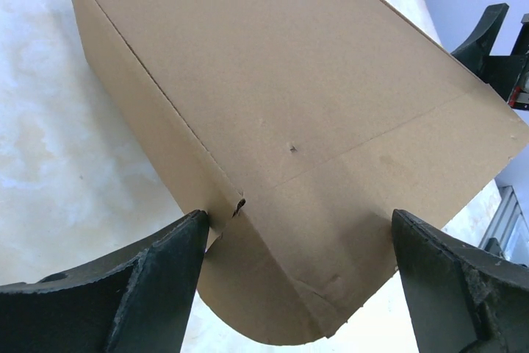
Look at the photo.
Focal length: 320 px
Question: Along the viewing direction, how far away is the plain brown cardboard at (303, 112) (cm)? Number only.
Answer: 16.7

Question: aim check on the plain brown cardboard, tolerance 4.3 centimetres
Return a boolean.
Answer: True

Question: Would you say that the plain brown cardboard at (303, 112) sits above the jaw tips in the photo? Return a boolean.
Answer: True

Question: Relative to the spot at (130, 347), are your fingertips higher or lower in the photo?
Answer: Higher

